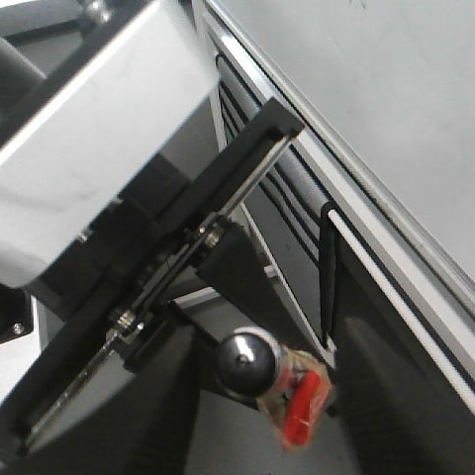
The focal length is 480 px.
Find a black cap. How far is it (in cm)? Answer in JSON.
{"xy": [245, 358], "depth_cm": 9.8}
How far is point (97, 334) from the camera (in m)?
0.16
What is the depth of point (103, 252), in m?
0.16
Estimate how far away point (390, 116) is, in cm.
33.8
